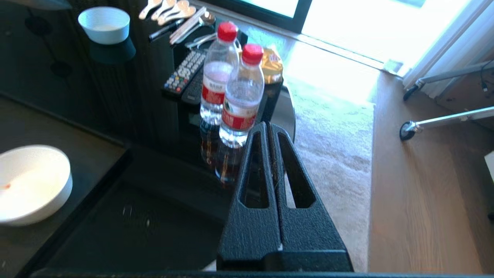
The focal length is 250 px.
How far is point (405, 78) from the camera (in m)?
1.612
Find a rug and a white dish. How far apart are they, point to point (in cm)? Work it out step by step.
Rug: at (335, 121), depth ≈ 129.8 cm
White dish: at (35, 165), depth ≈ 40.1 cm
Difference across the image ≈ 81.2 cm
Depth difference = 129.8 - 40.1 = 89.7 cm
Distance = √(difference across the image² + depth difference²) = √(81.2² + 89.7²) = 121.0 cm
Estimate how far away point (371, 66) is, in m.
1.712
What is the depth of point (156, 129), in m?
0.514
